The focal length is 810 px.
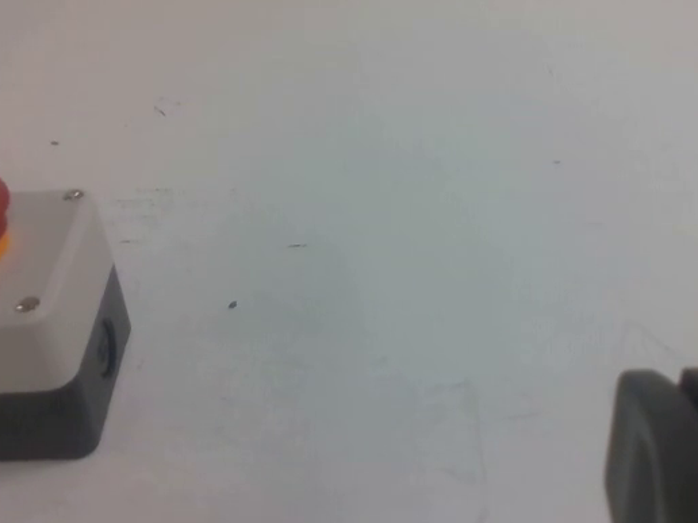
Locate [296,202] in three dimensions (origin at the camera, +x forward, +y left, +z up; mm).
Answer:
(401, 26, 29)

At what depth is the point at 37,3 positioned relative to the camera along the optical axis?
62.6 centimetres

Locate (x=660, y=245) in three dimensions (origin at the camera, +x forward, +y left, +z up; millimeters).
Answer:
(362, -138, 7)

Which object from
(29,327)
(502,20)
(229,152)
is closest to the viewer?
(29,327)

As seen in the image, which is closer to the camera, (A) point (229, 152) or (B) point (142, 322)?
(B) point (142, 322)

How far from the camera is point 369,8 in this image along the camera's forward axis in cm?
59.4

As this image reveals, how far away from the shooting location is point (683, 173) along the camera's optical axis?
0.406m

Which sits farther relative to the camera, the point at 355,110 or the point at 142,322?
the point at 355,110

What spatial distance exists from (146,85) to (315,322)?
248 millimetres

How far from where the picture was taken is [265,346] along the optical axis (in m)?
0.321

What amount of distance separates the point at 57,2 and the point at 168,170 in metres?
0.278

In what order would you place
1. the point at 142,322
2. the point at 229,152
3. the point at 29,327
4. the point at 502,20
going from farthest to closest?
the point at 502,20 > the point at 229,152 > the point at 142,322 > the point at 29,327

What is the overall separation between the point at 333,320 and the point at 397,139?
0.488ft

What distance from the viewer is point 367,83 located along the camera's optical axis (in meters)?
0.500

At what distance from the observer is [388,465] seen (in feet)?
0.896

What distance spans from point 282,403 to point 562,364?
10.6cm

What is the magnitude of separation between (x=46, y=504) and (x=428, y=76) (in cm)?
34.0

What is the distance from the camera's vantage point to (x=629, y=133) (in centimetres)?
44.0

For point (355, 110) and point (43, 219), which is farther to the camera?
point (355, 110)

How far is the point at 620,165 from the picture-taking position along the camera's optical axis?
414 mm

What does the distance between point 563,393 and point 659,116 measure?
22.2 cm

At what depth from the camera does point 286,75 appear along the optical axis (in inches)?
20.21

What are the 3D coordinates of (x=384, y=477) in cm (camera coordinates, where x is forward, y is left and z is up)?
(26.9, -1.2, -7.2)
